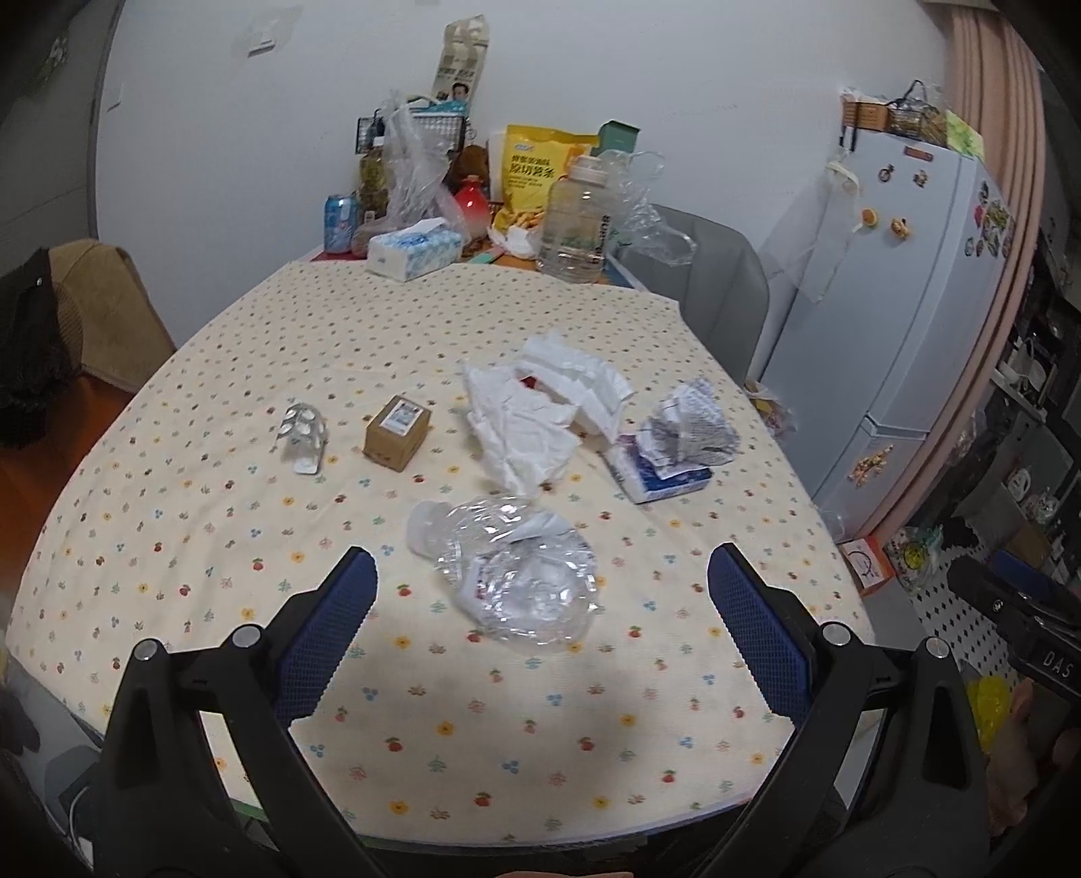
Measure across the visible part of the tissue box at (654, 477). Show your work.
Real size ≈ 7.2 cm
Opposite edges: (604, 457), (689, 492)
Size in the image = sqrt((689 - 604)^2 + (492 - 457)^2) = 92 px
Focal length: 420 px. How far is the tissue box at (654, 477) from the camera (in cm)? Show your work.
Depth = focal length * real size / size in the image = 420 * 7.2 / 92 = 32.9 cm
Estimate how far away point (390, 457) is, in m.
0.273
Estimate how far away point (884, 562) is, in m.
1.124
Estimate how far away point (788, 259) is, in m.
1.107
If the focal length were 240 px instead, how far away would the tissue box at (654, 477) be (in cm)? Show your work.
Depth = focal length * real size / size in the image = 240 * 7.2 / 92 = 18.8 cm
